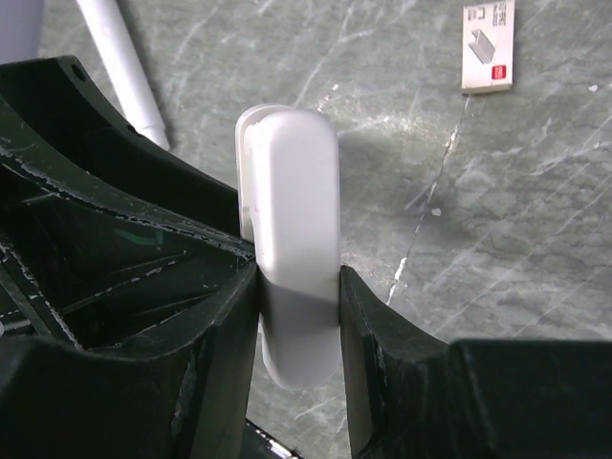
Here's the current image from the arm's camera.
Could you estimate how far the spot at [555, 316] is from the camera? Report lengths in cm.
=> about 25.1 cm
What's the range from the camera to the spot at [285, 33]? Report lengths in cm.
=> about 31.8 cm
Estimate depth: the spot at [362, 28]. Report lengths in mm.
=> about 290 mm
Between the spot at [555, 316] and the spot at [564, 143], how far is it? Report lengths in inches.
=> about 4.5 in
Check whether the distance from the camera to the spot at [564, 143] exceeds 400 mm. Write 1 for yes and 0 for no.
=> 0
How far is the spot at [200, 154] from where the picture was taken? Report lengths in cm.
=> about 36.7 cm
